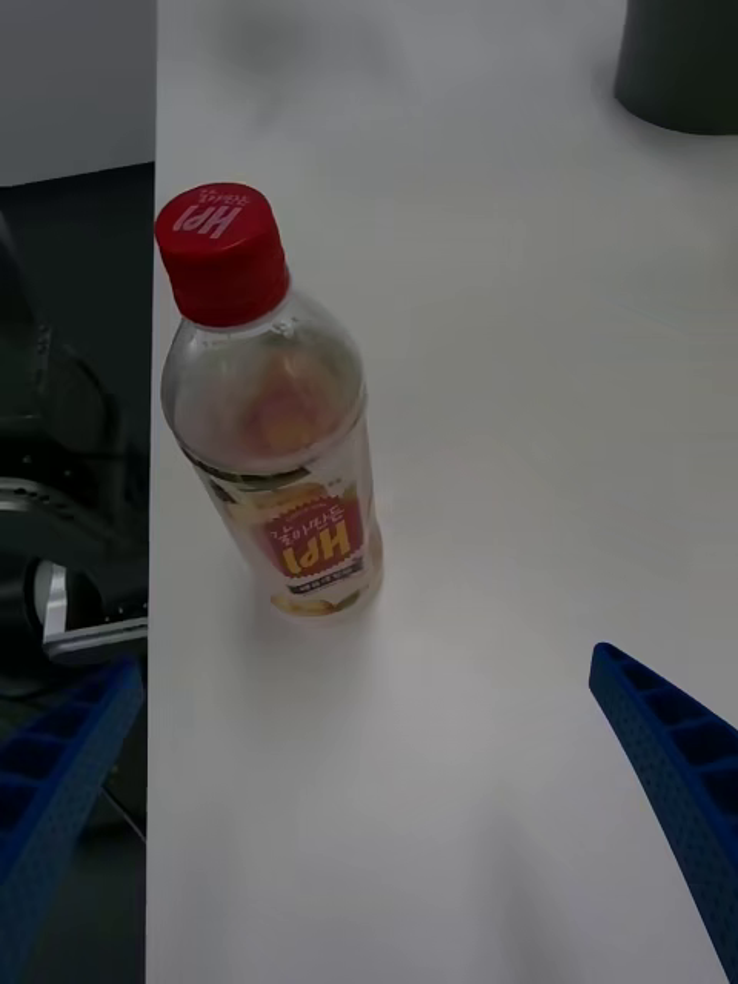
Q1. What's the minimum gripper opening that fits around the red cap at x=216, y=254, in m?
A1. 0.031m

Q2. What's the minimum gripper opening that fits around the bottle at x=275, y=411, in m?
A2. 0.064m

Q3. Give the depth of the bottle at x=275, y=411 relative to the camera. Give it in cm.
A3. 17.8cm

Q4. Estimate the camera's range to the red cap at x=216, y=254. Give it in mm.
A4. 149mm

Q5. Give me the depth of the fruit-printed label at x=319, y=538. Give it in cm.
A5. 23.7cm

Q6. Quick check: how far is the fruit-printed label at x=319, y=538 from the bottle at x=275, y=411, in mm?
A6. 72mm

